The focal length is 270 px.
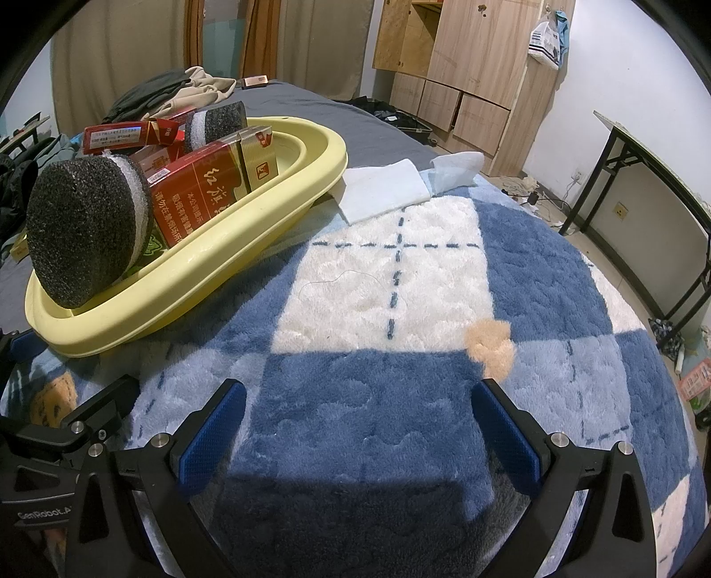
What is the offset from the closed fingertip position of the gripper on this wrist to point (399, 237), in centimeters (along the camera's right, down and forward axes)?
(2.2, -7.4, 2.8)

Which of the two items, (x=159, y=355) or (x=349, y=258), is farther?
(x=349, y=258)

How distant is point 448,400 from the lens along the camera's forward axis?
10.4 centimetres

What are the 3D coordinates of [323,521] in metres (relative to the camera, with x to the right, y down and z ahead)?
(-0.013, 0.077, 0.072)

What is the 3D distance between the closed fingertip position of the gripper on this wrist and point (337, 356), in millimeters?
23

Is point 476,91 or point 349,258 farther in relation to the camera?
point 476,91

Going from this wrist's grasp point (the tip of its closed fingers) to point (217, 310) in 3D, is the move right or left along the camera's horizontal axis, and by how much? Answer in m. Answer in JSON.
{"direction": "left", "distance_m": 0.073}

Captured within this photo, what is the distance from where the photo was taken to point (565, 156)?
45.65 inches

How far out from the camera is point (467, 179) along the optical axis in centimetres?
20.6

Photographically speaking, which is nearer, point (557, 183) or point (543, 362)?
point (543, 362)

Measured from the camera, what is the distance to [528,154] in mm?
1371

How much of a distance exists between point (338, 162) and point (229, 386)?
147 millimetres

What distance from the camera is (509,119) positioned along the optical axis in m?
1.075

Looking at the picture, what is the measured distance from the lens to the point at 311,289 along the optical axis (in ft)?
0.449

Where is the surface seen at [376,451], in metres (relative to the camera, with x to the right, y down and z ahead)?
(0.006, 0.055, 0.089)

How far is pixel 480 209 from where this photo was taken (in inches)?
7.07

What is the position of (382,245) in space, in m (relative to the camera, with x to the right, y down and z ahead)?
(0.012, -0.031, 0.155)

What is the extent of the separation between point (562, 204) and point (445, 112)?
935mm

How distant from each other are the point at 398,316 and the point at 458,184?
0.143 meters

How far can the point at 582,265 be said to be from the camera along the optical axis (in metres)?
0.154

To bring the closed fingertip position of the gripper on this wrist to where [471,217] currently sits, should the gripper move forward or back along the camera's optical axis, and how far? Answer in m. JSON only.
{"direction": "forward", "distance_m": 0.043}

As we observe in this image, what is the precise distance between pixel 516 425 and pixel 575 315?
0.098 m

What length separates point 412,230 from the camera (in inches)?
6.27

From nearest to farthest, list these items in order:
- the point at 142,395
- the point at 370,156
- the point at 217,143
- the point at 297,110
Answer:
the point at 142,395 → the point at 217,143 → the point at 370,156 → the point at 297,110

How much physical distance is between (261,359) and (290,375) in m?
0.015

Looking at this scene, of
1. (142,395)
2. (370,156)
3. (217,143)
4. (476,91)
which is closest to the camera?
(142,395)

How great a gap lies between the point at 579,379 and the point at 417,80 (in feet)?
6.536
